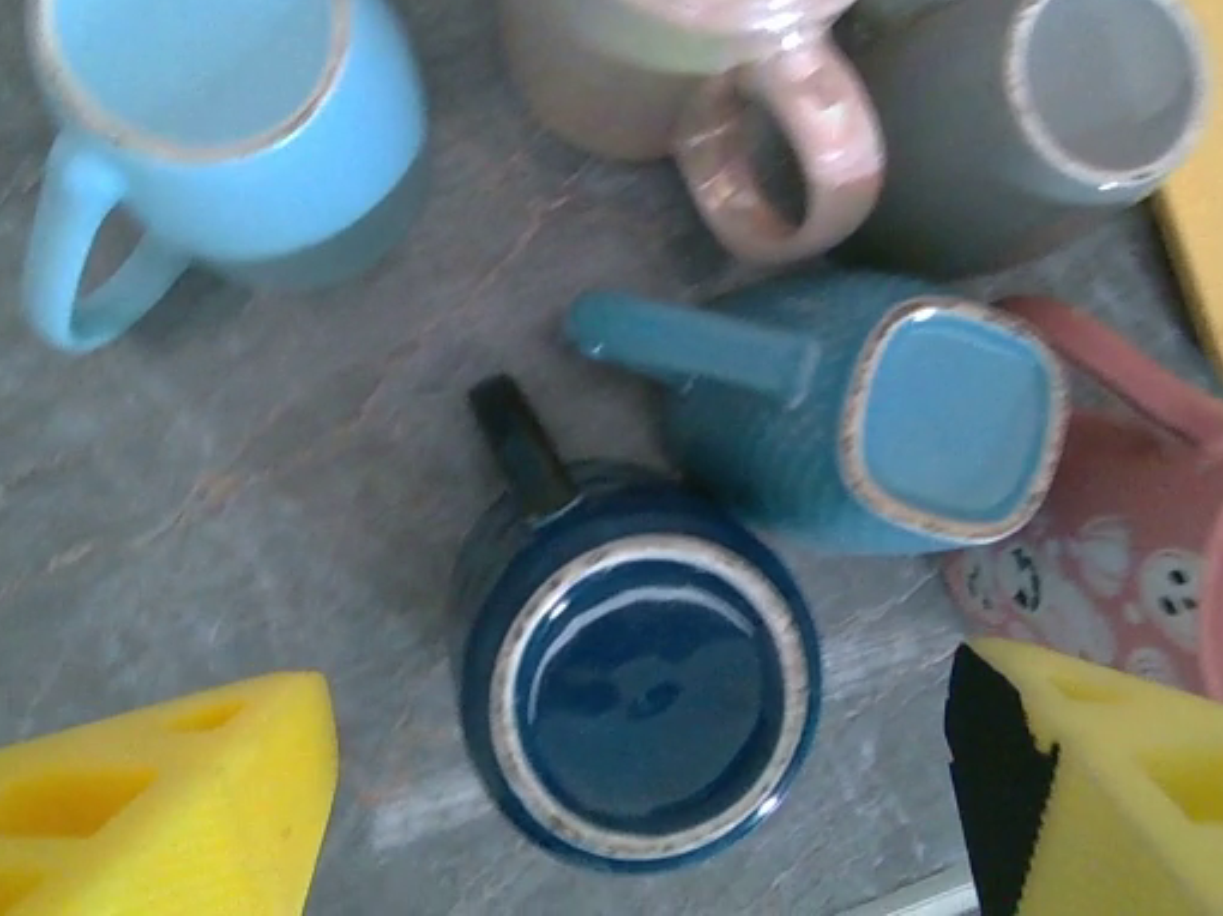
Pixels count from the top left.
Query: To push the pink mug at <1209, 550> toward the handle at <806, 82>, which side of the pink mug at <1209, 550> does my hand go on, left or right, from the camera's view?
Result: right
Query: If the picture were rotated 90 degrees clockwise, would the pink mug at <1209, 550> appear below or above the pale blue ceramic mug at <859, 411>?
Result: below
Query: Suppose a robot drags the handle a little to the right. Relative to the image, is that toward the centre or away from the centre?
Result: away from the centre
